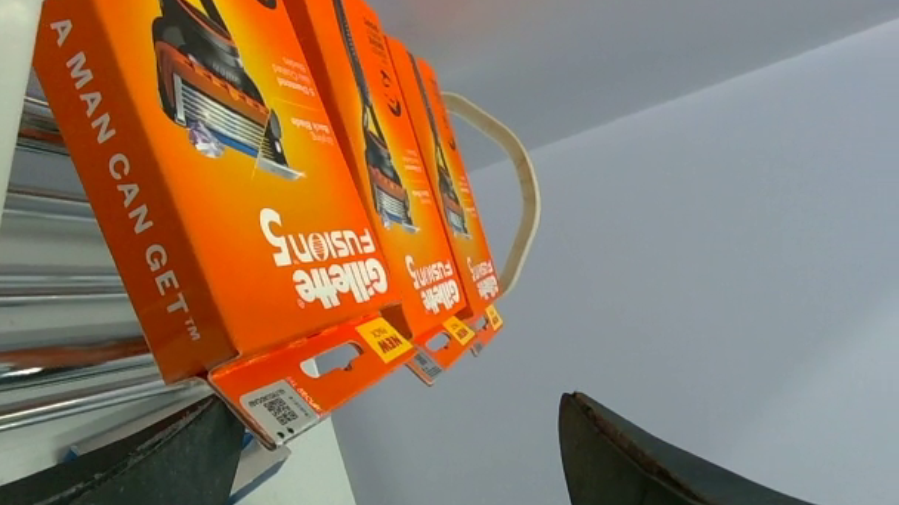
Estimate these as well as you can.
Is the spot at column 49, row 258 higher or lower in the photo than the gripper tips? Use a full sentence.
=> The spot at column 49, row 258 is higher in the photo.
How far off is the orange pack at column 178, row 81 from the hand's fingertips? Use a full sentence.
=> The separation between the fingertips and the orange pack at column 178, row 81 measures 99 millimeters.
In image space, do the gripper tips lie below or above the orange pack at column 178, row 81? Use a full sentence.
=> The gripper tips appear below the orange pack at column 178, row 81 in the photo.
